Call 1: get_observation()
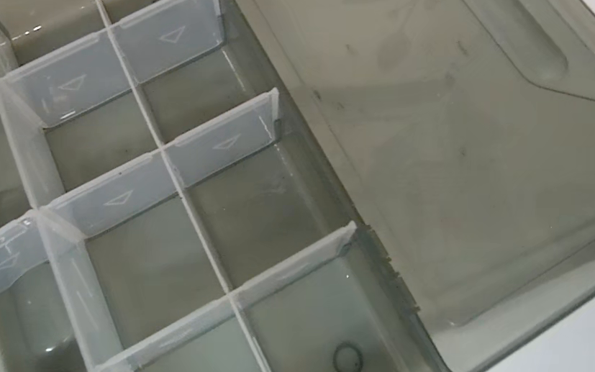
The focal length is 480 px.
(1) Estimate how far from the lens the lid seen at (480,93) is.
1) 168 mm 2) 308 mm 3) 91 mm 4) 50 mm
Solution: 2) 308 mm
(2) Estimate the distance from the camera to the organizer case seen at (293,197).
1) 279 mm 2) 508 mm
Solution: 1) 279 mm
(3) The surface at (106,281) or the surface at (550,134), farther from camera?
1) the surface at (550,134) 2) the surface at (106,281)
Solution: 1) the surface at (550,134)
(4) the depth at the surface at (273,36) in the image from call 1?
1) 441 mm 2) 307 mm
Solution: 2) 307 mm
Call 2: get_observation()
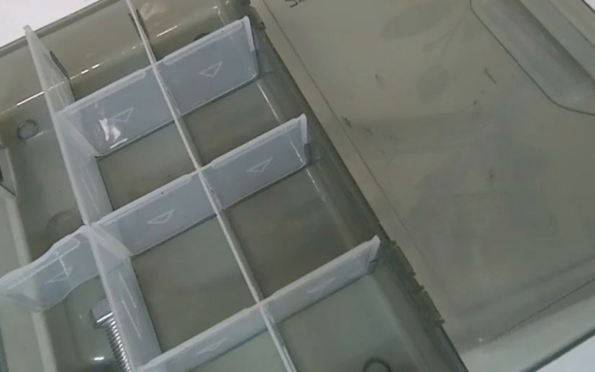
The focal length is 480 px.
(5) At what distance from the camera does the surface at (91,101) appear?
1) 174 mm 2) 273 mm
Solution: 2) 273 mm
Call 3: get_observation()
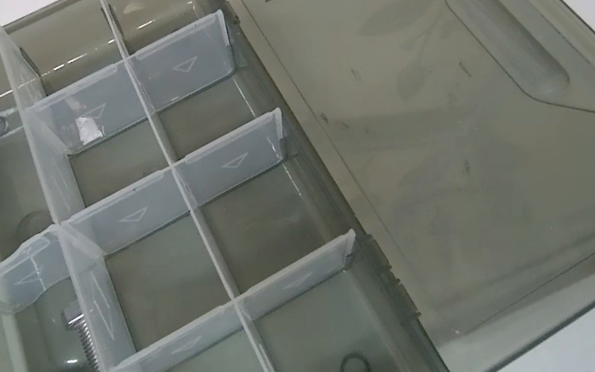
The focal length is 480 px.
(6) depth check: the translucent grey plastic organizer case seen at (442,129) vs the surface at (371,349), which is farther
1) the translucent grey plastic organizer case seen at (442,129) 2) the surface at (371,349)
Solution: 1) the translucent grey plastic organizer case seen at (442,129)
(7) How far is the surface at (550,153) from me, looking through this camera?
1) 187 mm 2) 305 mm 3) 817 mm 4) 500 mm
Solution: 2) 305 mm
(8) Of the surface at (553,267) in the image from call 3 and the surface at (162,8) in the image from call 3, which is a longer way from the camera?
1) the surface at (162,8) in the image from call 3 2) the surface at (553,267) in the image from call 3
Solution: 1) the surface at (162,8) in the image from call 3
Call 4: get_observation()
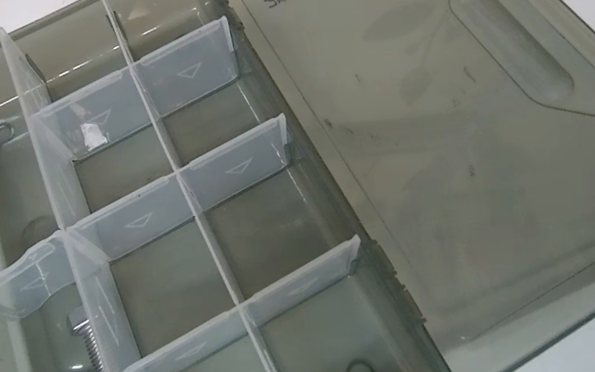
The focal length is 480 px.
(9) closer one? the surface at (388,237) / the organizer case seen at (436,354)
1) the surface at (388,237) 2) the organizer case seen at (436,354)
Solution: 2) the organizer case seen at (436,354)
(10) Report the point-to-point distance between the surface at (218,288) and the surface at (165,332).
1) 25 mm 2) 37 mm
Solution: 2) 37 mm
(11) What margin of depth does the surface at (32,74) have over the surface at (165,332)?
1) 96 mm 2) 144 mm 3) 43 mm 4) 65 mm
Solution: 3) 43 mm
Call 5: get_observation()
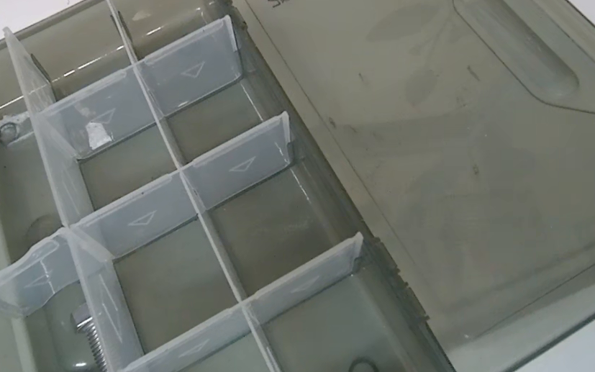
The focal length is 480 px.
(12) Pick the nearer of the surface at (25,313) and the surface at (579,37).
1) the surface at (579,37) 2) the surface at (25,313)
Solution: 2) the surface at (25,313)
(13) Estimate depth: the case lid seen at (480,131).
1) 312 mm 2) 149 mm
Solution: 1) 312 mm
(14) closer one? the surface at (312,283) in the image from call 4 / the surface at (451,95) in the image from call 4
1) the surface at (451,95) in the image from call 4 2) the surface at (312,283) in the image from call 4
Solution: 2) the surface at (312,283) in the image from call 4
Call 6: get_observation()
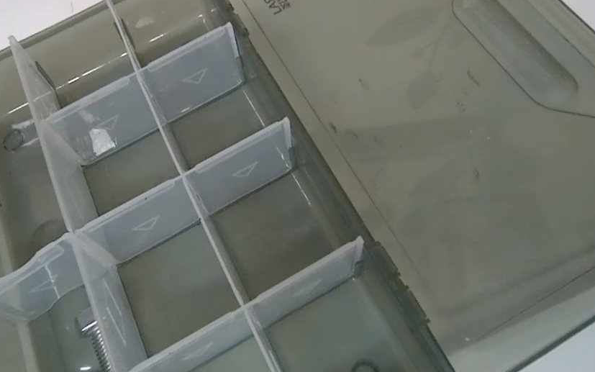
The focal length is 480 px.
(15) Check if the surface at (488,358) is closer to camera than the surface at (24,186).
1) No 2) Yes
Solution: 2) Yes
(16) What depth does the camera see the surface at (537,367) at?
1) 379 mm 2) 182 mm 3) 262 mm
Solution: 3) 262 mm
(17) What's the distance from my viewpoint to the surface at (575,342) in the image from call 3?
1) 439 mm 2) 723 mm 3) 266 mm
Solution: 3) 266 mm
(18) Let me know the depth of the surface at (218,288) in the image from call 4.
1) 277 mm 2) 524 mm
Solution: 1) 277 mm
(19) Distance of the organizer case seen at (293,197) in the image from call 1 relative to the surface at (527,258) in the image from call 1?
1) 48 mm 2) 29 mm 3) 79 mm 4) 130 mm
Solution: 4) 130 mm
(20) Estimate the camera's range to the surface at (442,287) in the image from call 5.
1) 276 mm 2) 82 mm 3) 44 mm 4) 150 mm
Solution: 1) 276 mm
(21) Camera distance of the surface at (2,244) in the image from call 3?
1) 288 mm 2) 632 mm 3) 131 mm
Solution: 1) 288 mm
